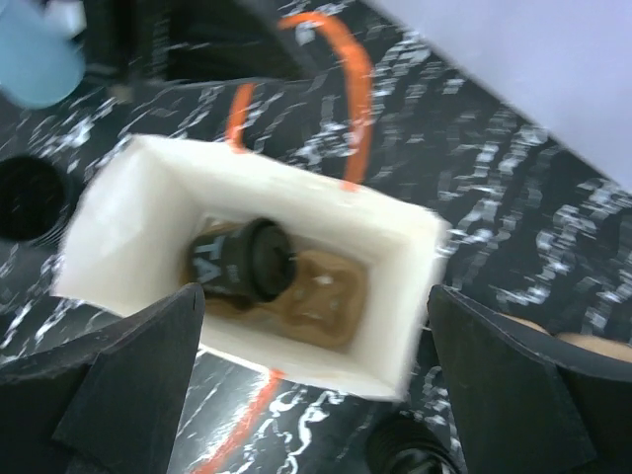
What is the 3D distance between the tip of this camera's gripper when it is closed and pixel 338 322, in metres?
0.339

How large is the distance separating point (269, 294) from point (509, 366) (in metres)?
0.289

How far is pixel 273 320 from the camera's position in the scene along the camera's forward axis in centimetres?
46.5

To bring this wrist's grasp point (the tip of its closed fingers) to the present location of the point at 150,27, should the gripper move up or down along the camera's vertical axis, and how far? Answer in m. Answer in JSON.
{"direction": "up", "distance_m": 0.101}

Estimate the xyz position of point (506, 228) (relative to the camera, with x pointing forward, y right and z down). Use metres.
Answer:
(0.526, 0.255, -0.017)

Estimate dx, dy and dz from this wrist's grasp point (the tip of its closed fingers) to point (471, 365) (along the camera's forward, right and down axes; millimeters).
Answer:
(-41, 44, 16)

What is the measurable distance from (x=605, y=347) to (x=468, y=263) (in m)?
0.177

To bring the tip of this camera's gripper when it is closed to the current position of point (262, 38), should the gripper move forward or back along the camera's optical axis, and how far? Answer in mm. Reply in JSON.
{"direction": "forward", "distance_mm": 23}

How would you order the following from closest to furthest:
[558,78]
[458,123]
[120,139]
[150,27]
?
[150,27] < [558,78] < [120,139] < [458,123]

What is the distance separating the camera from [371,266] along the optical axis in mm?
457

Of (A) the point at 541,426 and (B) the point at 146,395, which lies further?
(B) the point at 146,395

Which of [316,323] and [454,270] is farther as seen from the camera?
[454,270]

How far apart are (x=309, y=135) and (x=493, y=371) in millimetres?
472

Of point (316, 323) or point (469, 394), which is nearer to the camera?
point (469, 394)

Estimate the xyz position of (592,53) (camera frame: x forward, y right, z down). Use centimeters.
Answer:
(41.8, 29.8, -20.5)

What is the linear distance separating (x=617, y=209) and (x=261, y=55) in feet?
1.893

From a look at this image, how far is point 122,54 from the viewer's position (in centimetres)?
15.5

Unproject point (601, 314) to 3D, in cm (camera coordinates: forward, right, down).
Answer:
(51.8, 38.2, 9.9)

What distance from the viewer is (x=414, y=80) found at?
55.0cm

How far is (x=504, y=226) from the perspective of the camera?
20.74 inches

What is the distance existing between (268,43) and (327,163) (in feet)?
1.148

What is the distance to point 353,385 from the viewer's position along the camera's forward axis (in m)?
0.240

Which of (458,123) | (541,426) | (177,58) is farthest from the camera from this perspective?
(458,123)

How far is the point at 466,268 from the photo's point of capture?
1.691ft

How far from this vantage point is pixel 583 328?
51.3cm

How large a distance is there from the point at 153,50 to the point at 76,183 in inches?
16.73

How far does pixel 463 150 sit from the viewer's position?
53.9cm
